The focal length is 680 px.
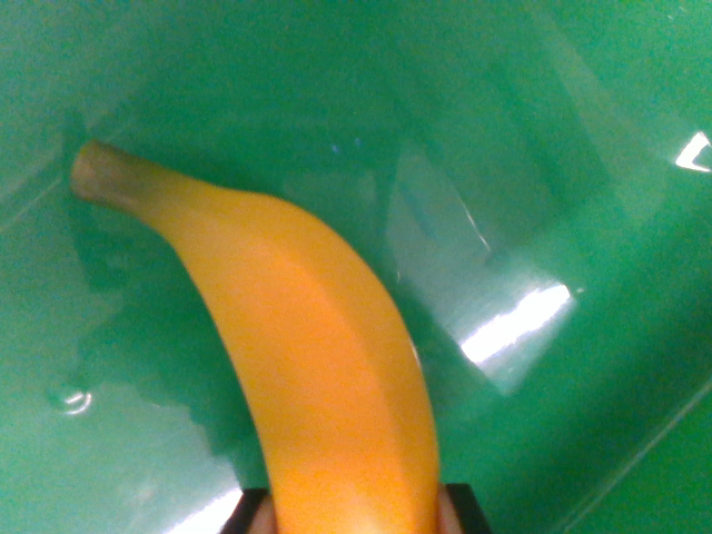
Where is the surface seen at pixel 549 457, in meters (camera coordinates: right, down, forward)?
(0.049, 0.048, 0.180)

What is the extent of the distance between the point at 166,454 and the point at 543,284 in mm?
100

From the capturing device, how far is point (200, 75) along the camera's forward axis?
0.146 m

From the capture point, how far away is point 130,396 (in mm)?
155

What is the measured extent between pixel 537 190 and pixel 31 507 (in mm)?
139

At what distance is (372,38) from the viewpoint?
0.151 metres

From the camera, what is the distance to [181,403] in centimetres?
15.7

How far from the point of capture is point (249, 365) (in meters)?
0.126

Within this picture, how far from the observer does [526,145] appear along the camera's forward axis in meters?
0.163

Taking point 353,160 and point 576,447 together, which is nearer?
point 353,160

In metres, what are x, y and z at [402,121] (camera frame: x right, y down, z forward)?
(0.009, -0.035, 0.156)

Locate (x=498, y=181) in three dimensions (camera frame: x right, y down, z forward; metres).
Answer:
(0.033, -0.022, 0.164)

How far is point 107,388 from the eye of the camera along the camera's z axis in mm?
153

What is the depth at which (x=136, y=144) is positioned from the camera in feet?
0.476

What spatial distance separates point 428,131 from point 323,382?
0.221 feet

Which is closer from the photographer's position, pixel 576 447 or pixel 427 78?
pixel 427 78

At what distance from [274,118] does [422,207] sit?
40mm

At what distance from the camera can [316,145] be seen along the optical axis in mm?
153

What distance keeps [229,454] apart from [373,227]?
0.064 m

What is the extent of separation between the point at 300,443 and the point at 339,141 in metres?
0.068

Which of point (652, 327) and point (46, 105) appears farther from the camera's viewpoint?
point (652, 327)
